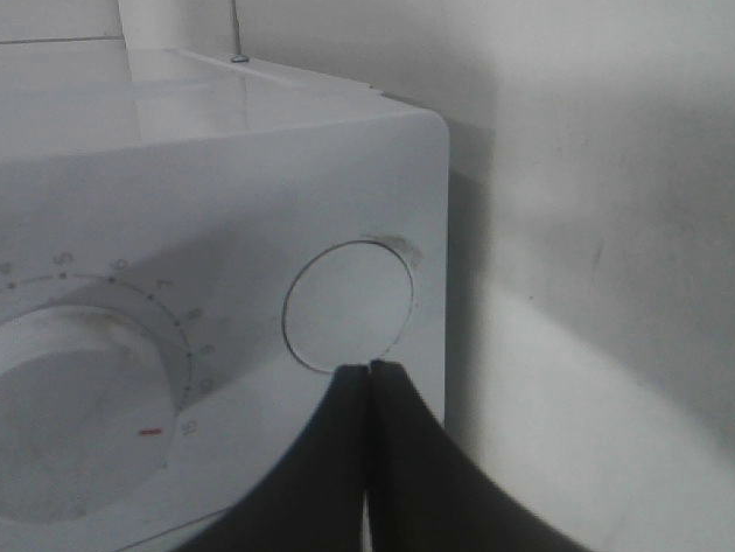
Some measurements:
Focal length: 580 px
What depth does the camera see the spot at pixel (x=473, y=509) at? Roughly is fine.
7 cm, roughly.
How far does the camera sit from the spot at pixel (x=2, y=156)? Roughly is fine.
I'd estimate 11 cm.
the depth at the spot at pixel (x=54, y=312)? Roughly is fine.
12 cm, roughly.
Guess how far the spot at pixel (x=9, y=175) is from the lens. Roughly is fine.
About 11 cm.
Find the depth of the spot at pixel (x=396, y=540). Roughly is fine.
About 7 cm.
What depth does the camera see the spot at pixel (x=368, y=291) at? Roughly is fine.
Estimated at 15 cm.
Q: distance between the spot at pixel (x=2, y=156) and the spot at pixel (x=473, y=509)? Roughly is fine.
Just about 10 cm.
